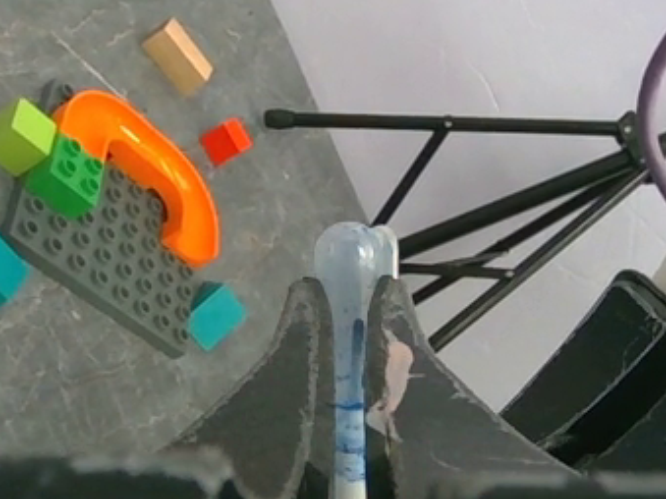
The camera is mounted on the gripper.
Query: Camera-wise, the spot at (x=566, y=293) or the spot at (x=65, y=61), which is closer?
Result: spot at (x=65, y=61)
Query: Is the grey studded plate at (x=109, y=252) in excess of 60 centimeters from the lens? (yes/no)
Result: No.
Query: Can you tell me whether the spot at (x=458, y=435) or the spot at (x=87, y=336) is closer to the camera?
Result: spot at (x=458, y=435)
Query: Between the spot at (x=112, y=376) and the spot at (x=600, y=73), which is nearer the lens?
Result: spot at (x=112, y=376)
